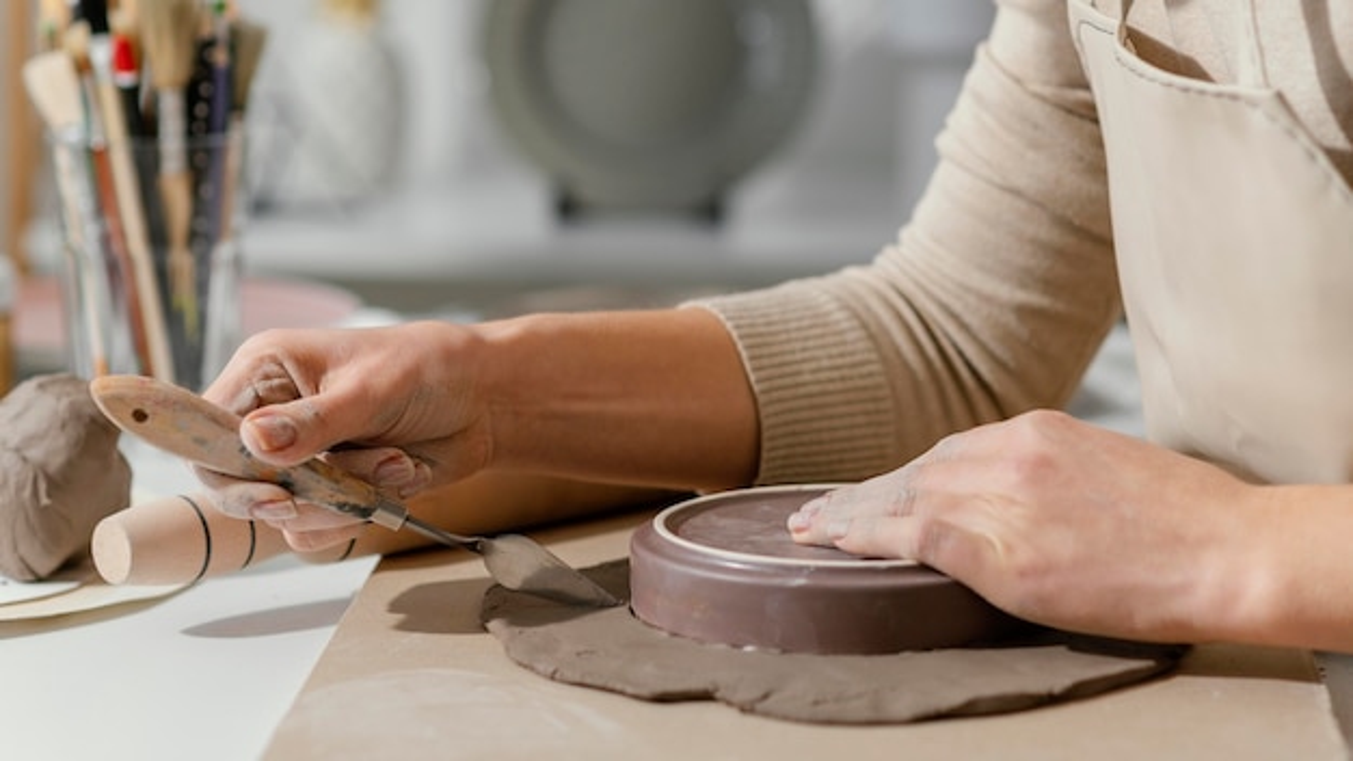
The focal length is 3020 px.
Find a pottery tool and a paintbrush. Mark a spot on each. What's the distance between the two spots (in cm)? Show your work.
Pottery tool: at (323, 485), depth: about 115.0 cm
Paintbrush: at (122, 199), depth: about 150.1 cm
Difference across the image: about 19.1 cm
Depth difference = 150.1 - 115.0 = 35.1 cm
Distance = sqrt(difference across the image^2 + depth difference^2) = sqrt(19.1^2 + 35.1^2) = 40.0 cm
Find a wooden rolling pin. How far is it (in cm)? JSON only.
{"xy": [251, 543], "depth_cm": 122.5}
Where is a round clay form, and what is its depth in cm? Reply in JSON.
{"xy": [789, 582], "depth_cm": 108.2}
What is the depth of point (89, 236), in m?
1.512
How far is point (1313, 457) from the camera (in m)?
1.127
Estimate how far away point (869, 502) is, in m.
1.116
